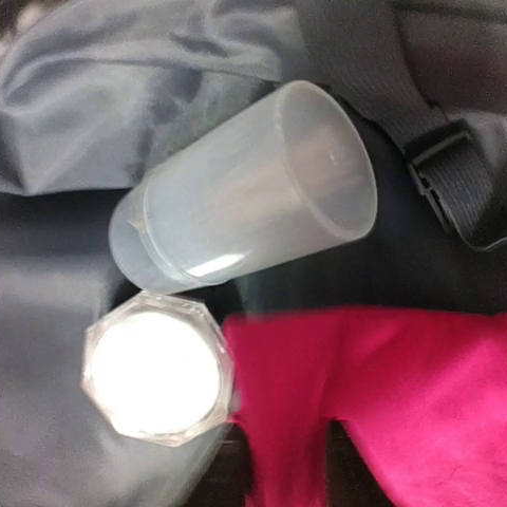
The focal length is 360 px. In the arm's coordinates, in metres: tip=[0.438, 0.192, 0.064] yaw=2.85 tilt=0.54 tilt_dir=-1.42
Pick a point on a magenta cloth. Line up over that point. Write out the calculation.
Magenta cloth: pixel (464, 409)
Spot straight below the gripper: (286, 435)
Offset right in the picture ~ 0.057 m
Offset up in the picture ~ -0.004 m
Picture right, in the arm's axes = (cos(yaw), sin(yaw)) = (cos(2.85), sin(2.85)) = (-0.958, 0.287)
Picture up, in the arm's axes = (-sin(yaw), cos(yaw)) = (-0.287, -0.958)
Move = offset right * picture right + offset up * picture up = 0.057 * (-0.958, 0.287) + (-0.004) * (-0.287, -0.958) = (-0.053, 0.020) m
New position = tip + move = (0.438, 0.192) + (-0.053, 0.020) = (0.385, 0.212) m
Distance to move = sqrt((-0.053)**2 + 0.020**2) = 0.057 m
Already lined up (within 0.02 m)? 0.057 >= 0.02, so no
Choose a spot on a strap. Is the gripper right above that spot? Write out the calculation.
Strap: pixel (353, 41)
Spot straight below the gripper: (286, 435)
Offset right in the picture ~ 0.022 m
Offset up in the picture ~ 0.102 m
Picture right, in the arm's axes = (cos(yaw), sin(yaw)) = (cos(2.85), sin(2.85)) = (-0.958, 0.287)
Picture up, in the arm's axes = (-sin(yaw), cos(yaw)) = (-0.287, -0.958)
Move = offset right * picture right + offset up * picture up = 0.022 * (-0.958, 0.287) + 0.102 * (-0.287, -0.958) = (-0.050, -0.091) m
New position = tip + move = (0.438, 0.192) + (-0.050, -0.091) = (0.388, 0.101) m
Distance to move = sqrt((-0.050)**2 + (-0.091)**2) = 0.104 m
Lined up (within 0.02 m)? 0.104 >= 0.02, so no
